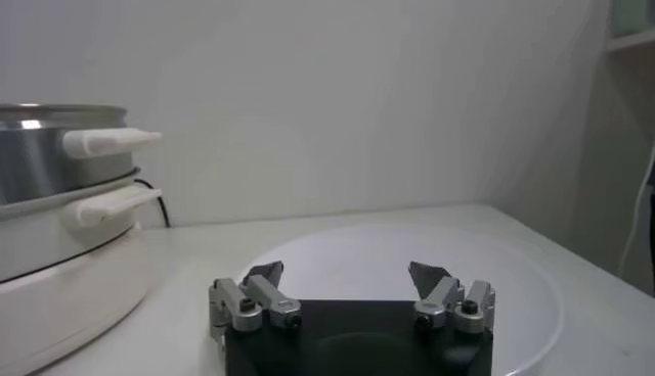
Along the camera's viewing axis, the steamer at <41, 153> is 10.7 inches out.
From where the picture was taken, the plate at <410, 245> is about 18.5 inches away.
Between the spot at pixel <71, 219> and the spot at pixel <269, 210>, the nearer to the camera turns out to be the spot at pixel <71, 219>.
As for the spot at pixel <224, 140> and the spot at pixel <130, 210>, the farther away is the spot at pixel <224, 140>.
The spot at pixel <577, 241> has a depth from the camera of 28.3 inches.
